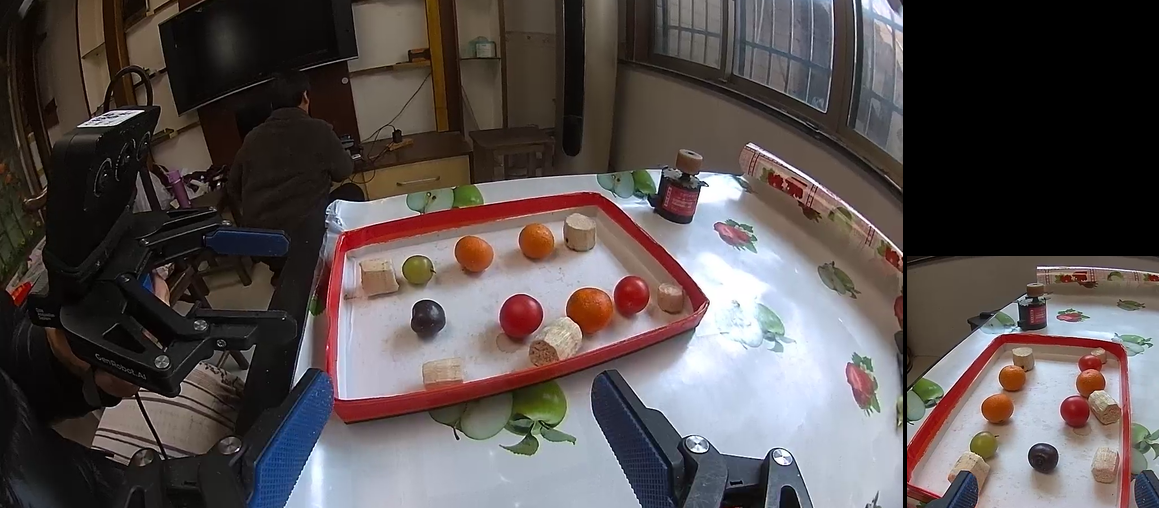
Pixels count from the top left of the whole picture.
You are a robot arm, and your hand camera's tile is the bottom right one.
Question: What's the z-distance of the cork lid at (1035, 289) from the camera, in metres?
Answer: It's 0.453 metres away.

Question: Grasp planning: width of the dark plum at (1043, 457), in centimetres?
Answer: About 2.8 centimetres across.

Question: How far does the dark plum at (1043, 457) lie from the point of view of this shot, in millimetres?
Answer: It's roughly 222 millimetres from the lens.

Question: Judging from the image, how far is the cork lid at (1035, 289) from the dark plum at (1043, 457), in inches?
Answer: About 14.1 inches, straight-line.

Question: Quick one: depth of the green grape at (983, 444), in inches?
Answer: The depth is 9.2 inches.

